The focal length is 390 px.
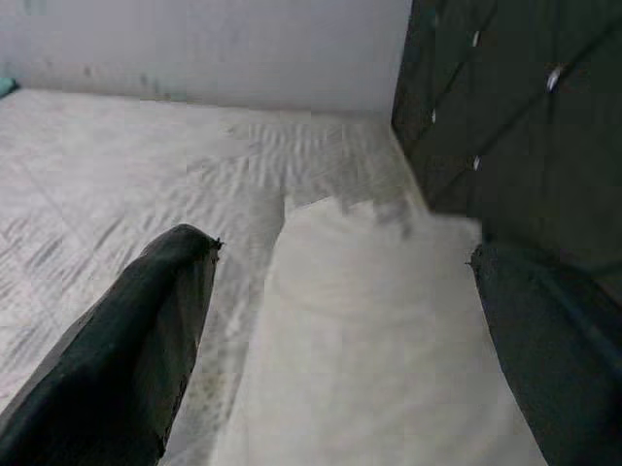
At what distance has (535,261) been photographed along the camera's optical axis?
8.2 centimetres

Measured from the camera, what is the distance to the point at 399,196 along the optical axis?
0.921 m

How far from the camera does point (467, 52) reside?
0.725 metres

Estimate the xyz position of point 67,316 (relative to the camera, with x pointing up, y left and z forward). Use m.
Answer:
(-0.128, 0.353, 0.573)

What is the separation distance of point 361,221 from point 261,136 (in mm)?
648

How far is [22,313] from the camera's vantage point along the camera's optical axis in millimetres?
571

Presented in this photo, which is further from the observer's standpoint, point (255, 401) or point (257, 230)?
point (257, 230)

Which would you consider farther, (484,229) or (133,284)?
(484,229)

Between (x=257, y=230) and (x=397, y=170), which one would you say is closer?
(x=257, y=230)

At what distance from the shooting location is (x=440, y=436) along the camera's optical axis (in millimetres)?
311

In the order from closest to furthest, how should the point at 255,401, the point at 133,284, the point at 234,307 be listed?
1. the point at 133,284
2. the point at 255,401
3. the point at 234,307

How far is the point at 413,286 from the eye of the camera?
0.454 meters

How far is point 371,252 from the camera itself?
499 millimetres

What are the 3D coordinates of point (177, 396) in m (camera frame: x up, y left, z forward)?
(-0.034, 0.027, 0.080)

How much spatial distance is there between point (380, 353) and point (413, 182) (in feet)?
2.184

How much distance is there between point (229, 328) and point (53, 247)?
0.363 meters

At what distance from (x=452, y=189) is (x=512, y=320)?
0.722 m

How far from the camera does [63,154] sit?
961 mm

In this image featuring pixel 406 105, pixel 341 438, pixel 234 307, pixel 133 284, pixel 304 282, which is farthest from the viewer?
pixel 406 105

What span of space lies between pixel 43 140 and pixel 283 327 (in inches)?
37.27

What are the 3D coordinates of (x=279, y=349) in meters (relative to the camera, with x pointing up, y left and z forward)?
(-0.121, 0.033, 0.399)

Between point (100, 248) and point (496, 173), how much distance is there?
2.197 ft

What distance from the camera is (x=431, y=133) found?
89.4cm
